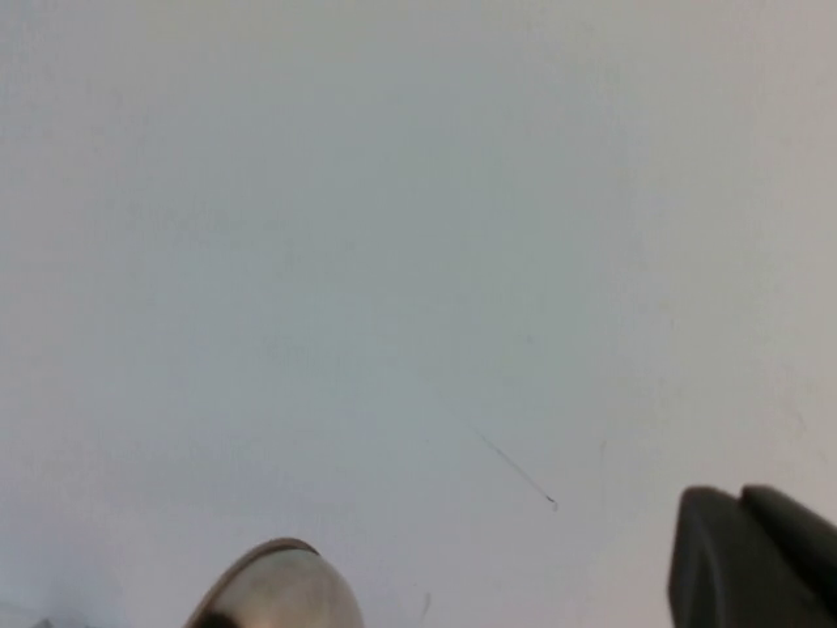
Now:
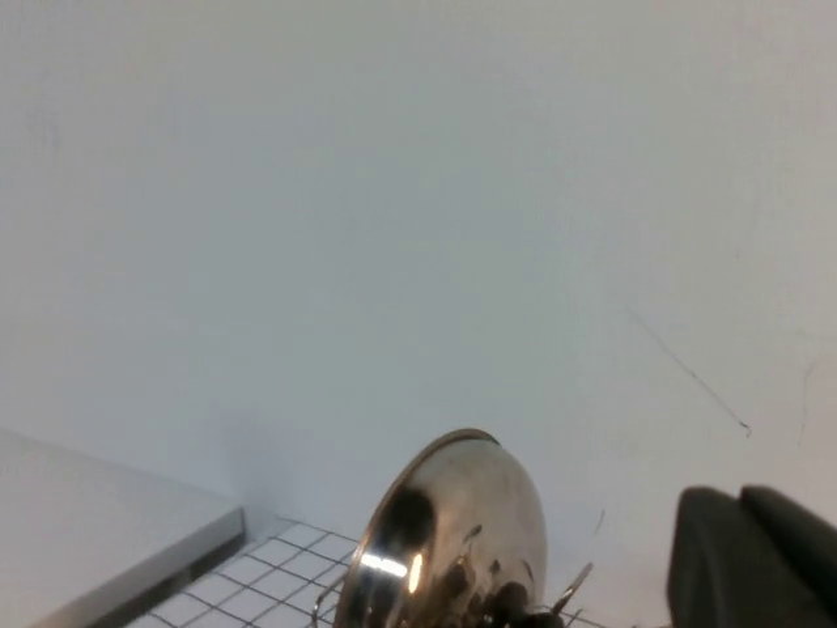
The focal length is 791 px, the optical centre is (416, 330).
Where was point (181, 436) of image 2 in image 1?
out of view
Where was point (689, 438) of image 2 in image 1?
[502, 515]
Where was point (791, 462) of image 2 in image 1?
[596, 533]
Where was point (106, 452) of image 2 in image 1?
out of view
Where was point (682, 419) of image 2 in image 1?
[493, 497]
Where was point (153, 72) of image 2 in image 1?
out of view
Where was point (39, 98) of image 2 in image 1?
out of view
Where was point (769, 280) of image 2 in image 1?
[560, 361]
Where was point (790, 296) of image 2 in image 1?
[580, 375]
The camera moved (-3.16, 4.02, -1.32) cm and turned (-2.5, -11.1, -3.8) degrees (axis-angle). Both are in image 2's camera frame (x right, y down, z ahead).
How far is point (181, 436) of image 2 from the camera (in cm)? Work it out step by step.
Match in image 1: out of view, so can't triangulate
Depth ≈ 93.2 cm
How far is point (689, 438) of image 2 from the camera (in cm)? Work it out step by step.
Match in image 1: (502, 515)
Lens distortion: small
Without the rotation = (502, 515) rotated by (2.5, 11.1, 3.8) degrees = (649, 496)
Parallax in y = 496 - 438 = 58 px
Pixels from centre = 496 - 330 = 166 px
Depth = (focal length · move down - pixels from centre · move ahead) / parallax = (791 · 4.02 - 166 · (-1.32)) / 58 = (3179.82 - (-219.12)) / 58 = 3398.94 / 58 = 58.6 cm
